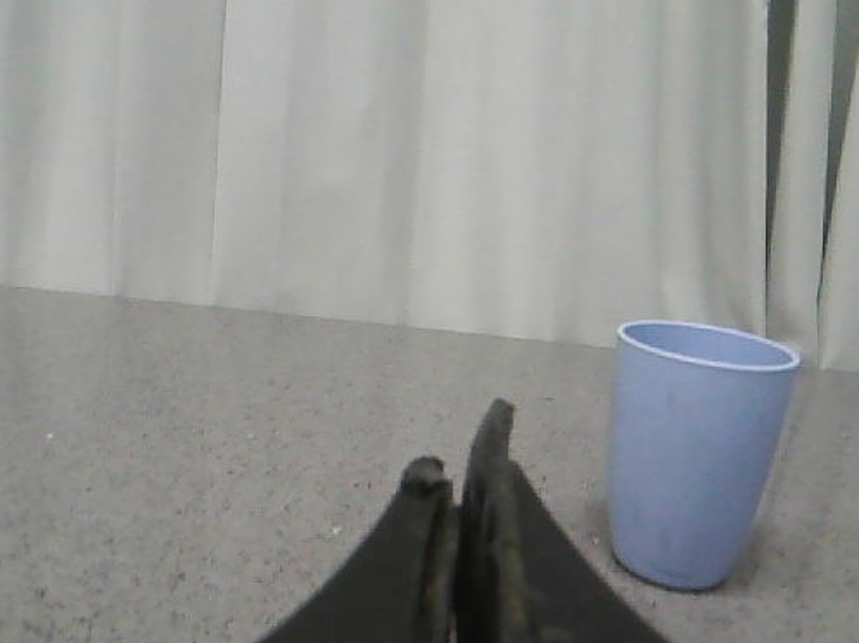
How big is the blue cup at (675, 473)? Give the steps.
Real size: about 12.3 cm
Edges: (648, 579), (714, 327)
Size in the image = sqrt((714 - 648)^2 + (579 - 327)^2) = 260 px
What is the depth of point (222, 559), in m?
0.358
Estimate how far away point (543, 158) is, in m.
0.767
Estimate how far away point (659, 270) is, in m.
0.795
